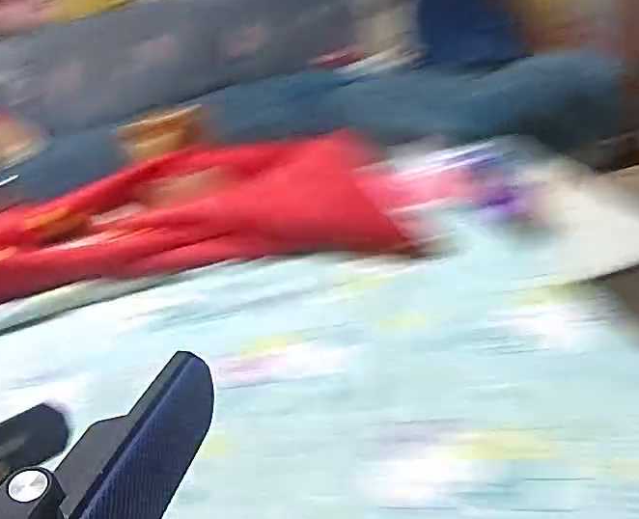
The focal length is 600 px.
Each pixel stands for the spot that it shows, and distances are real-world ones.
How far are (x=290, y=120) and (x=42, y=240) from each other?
1.693m

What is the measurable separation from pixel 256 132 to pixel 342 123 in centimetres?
33.9

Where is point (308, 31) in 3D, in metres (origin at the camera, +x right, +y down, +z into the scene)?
(-0.090, -1.183, 2.955)

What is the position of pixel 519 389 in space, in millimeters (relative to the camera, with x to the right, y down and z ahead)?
(134, 91, 384)

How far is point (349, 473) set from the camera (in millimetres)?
346

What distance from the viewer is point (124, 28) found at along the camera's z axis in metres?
2.508

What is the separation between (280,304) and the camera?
549 mm

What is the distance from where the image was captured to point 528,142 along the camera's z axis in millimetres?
1798

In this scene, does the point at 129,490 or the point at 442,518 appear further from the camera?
the point at 442,518

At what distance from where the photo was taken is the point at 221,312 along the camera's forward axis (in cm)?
55.2

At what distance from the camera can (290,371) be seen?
45.1 cm

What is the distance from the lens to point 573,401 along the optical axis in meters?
0.360

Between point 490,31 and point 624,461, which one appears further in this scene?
point 490,31

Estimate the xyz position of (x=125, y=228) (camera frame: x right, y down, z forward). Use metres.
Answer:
(-0.241, -0.033, 0.701)

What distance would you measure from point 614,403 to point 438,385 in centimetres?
12.3

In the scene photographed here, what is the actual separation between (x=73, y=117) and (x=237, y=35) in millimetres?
919

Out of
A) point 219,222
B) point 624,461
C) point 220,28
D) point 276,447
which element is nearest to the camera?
point 624,461

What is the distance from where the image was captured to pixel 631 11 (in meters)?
2.110

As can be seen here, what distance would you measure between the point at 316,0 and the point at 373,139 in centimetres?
134.0

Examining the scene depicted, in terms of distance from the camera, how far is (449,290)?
0.521 metres

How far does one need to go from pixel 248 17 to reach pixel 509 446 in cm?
283.2

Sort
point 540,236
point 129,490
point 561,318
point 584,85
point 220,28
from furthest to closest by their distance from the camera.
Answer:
1. point 220,28
2. point 584,85
3. point 540,236
4. point 561,318
5. point 129,490

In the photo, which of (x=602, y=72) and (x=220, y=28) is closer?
(x=602, y=72)
